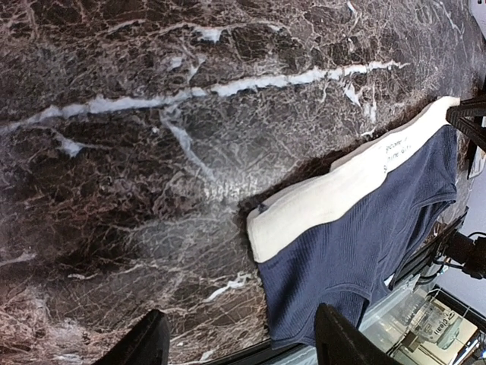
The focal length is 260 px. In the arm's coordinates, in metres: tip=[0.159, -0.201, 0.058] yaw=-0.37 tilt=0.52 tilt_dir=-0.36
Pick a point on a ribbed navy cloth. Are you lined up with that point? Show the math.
Ribbed navy cloth: pixel (338, 264)
Where the gripper would land: (195, 256)
Error right in the image: about 0.112 m
Error up in the image: about -0.051 m
Image right, in the arm's axes = (cos(yaw), sin(yaw)) = (cos(-0.37), sin(-0.37)) = (0.932, -0.362)
Image up, in the arm's axes = (-sin(yaw), cos(yaw)) = (0.362, 0.932)
Move = error right * image right + error up * image up = 0.112 * (0.932, -0.362) + (-0.051) * (0.362, 0.932) = (0.086, -0.088) m
New position = tip + move = (0.159, -0.201) + (0.086, -0.088) = (0.245, -0.289) m
Distance to move = sqrt(0.086^2 + (-0.088)^2) = 0.123 m
Lined up (within 0.02 m)? 0.123 >= 0.02, so no
